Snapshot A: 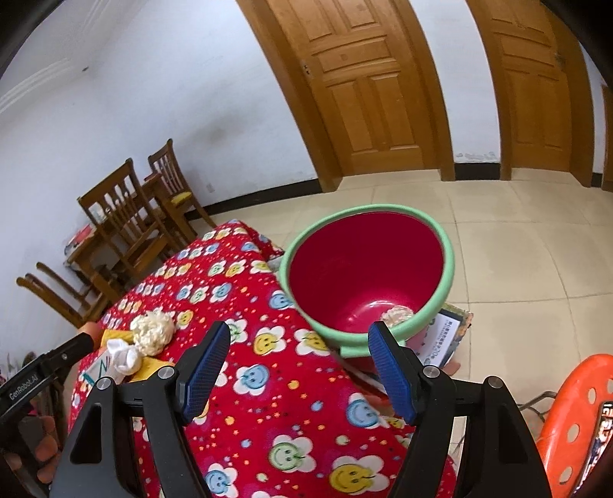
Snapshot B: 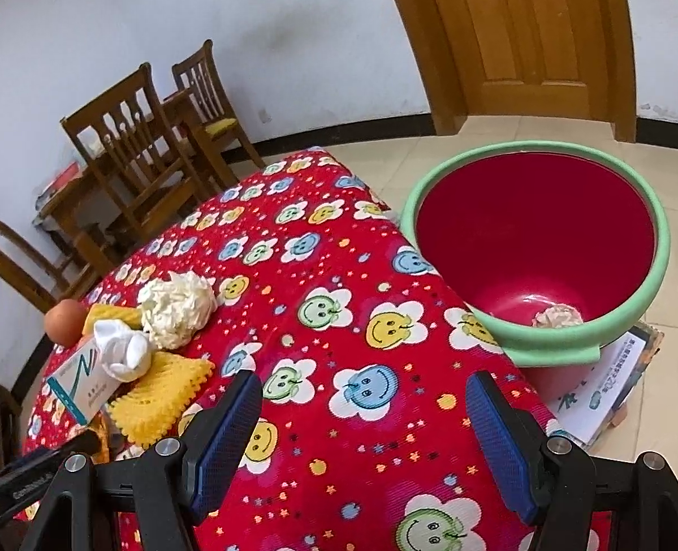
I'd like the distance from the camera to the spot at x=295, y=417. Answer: Depth: 0.187 meters.
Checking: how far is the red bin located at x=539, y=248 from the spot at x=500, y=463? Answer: Estimated: 0.406 meters.
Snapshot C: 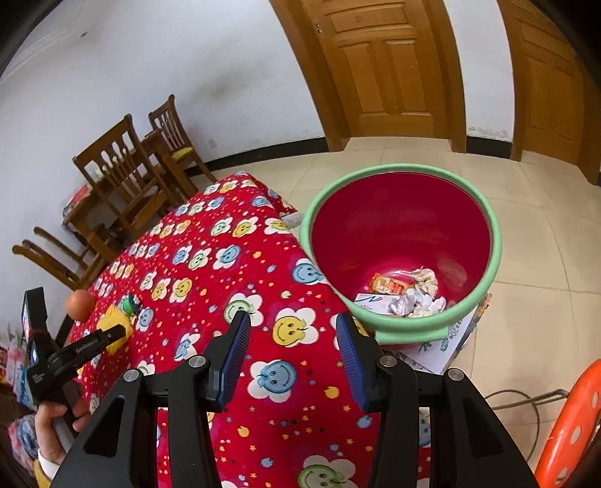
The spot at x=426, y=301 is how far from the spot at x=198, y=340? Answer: That's roughly 0.382 meters.
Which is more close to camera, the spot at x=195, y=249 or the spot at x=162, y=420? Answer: The spot at x=162, y=420 is closer.
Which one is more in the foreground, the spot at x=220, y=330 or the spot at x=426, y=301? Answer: The spot at x=220, y=330, I think.
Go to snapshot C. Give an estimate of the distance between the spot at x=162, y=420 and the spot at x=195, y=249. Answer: ~0.230 meters
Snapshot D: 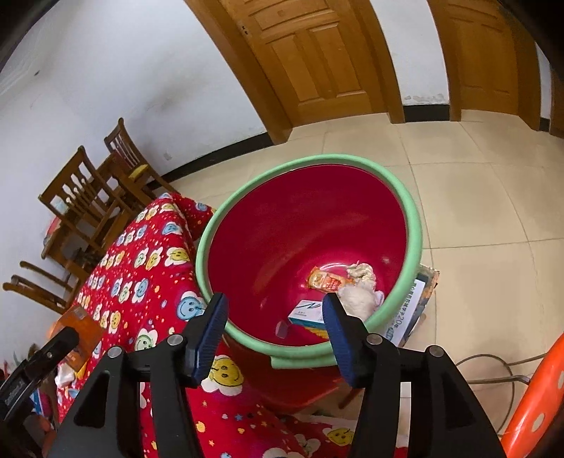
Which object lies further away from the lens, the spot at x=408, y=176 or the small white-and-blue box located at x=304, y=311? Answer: I think the spot at x=408, y=176.
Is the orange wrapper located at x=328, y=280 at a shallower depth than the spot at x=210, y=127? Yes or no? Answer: Yes
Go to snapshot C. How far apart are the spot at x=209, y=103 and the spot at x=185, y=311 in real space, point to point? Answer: Somewhere around 1.988 meters.
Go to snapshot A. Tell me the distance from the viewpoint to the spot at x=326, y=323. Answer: 0.484 meters from the camera.
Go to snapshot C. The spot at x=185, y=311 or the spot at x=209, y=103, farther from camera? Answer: The spot at x=209, y=103, it's more distant.
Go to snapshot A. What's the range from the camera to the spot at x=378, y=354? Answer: Close to 0.096 meters.
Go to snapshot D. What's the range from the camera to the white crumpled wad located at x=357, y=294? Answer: The white crumpled wad located at x=357, y=294 sits about 0.360 meters away.
